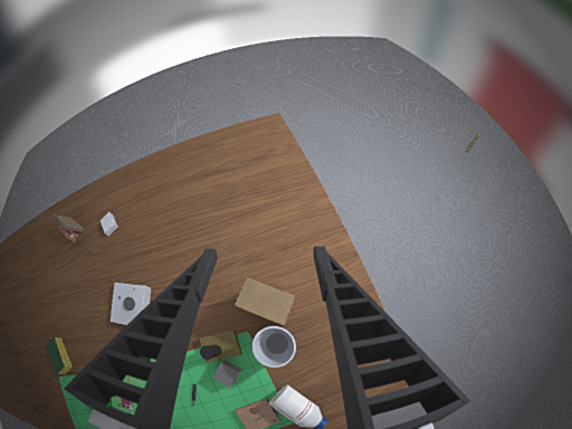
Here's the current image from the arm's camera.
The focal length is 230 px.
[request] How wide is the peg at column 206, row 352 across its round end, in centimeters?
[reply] 2.5 cm.
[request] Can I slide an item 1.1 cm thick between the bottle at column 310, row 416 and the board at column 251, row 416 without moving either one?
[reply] No.
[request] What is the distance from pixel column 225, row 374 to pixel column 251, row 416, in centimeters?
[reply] 10.5 cm.
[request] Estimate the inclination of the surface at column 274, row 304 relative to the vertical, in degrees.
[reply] 90 degrees.
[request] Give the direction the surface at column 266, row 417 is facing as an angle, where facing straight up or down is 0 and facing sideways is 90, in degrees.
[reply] 1 degree.
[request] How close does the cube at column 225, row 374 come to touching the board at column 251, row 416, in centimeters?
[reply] 5.3 cm.
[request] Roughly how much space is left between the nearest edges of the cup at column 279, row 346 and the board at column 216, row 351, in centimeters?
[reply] 4.5 cm.
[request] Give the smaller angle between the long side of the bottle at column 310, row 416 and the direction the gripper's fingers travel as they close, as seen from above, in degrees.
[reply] 43 degrees.
